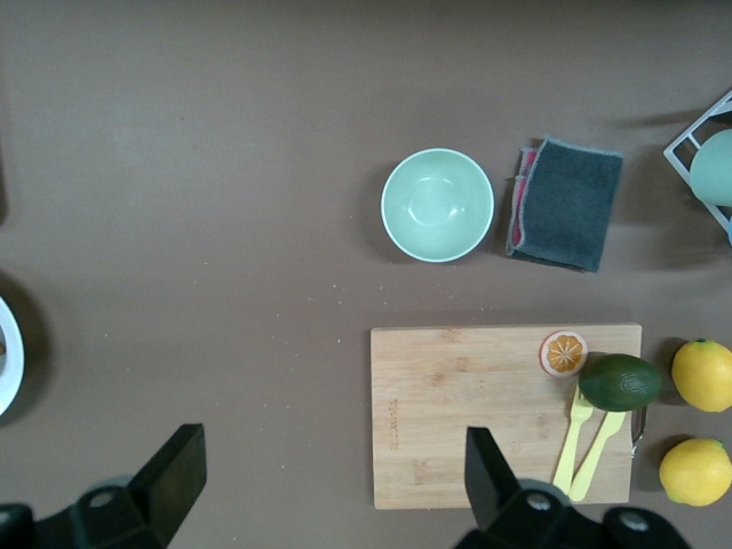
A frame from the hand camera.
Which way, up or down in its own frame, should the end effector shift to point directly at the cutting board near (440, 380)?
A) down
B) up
A) down

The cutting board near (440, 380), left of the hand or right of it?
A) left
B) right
B) right

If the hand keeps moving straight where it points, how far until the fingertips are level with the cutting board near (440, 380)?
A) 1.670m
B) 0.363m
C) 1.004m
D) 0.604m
B) 0.363m

